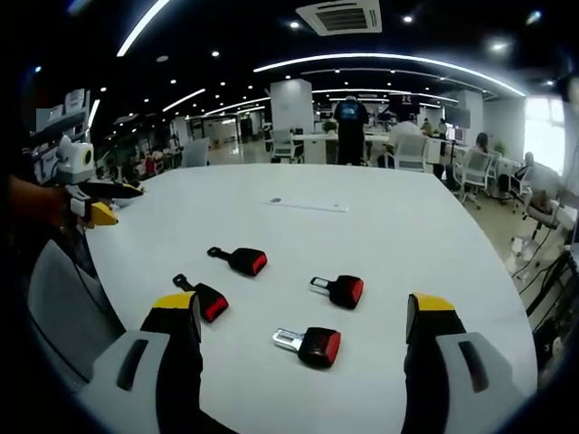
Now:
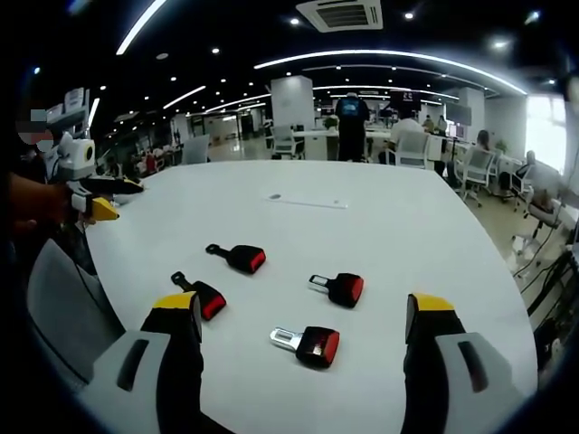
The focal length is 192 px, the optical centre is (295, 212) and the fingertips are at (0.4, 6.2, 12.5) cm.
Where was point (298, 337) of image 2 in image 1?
[300, 338]
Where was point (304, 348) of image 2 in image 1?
[306, 349]
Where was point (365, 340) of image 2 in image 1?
[365, 340]
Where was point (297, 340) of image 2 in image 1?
[298, 341]
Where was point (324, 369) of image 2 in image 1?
[326, 369]
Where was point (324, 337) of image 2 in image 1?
[325, 338]
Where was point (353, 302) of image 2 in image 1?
[353, 303]
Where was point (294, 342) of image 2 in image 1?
[296, 342]
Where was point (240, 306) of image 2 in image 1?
[242, 307]
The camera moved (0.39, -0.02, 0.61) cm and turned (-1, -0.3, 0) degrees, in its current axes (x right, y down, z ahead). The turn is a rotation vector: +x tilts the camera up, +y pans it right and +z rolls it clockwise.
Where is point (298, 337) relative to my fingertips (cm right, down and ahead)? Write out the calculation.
Match in image 1: (300, 338)
Lens distortion: too large to triangulate
Estimated depth ≈ 21.8 cm
Right of the camera ≈ 0.5 cm
Down from the camera ≈ 16.8 cm
Offset = (right, down, depth) - fingertips = (0.5, 16.8, 21.8) - (0.4, 6.2, 12.5) = (0.1, 10.6, 9.3) cm
If I closed now, would that point be between the fingertips? no
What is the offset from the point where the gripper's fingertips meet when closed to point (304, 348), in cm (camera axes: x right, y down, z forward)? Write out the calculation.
Match in image 1: (306, 349)
Lens distortion: too large to triangulate
Estimated depth ≈ 19.0 cm
Right of the camera ≈ 1.1 cm
Down from the camera ≈ 16.6 cm
Offset = (right, down, depth) - fingertips = (1.1, 16.6, 19.0) - (0.4, 6.2, 12.5) = (0.7, 10.4, 6.5) cm
If I closed now, would that point be between the fingertips? no
